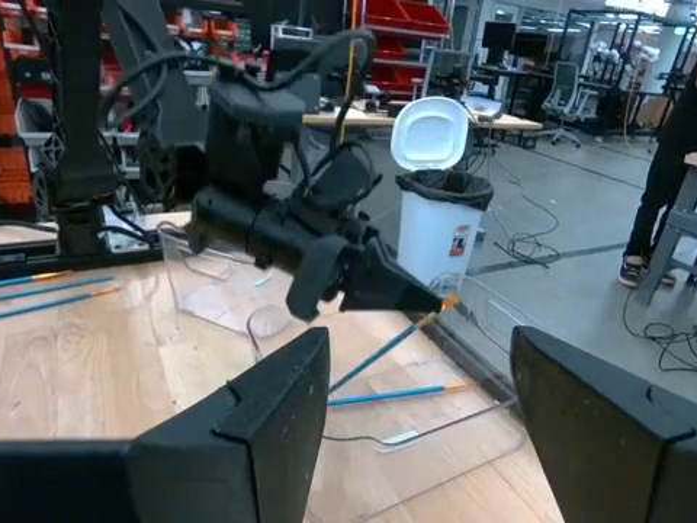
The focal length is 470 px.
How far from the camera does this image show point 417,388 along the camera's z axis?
0.50m

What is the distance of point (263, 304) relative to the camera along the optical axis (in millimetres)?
616

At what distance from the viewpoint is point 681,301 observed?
2561 millimetres

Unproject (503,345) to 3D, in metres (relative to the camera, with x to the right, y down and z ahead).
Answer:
(0.171, 0.092, 0.508)

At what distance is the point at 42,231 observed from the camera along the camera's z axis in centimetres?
72.5

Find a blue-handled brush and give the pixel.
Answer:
[381, 352]

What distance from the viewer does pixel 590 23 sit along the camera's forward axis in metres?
5.11

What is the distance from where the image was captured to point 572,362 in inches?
3.20

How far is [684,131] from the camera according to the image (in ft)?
7.39

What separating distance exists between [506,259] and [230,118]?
2768 millimetres

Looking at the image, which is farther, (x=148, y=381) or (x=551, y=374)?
(x=148, y=381)

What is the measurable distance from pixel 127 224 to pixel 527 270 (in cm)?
247.6

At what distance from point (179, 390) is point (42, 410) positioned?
0.12 metres

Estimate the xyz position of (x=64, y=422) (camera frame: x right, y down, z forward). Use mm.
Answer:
(-252, 143, 428)

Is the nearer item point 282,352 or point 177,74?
point 282,352

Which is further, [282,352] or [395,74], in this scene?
[395,74]

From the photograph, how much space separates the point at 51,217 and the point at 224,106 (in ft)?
1.45

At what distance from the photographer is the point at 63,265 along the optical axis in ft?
2.14
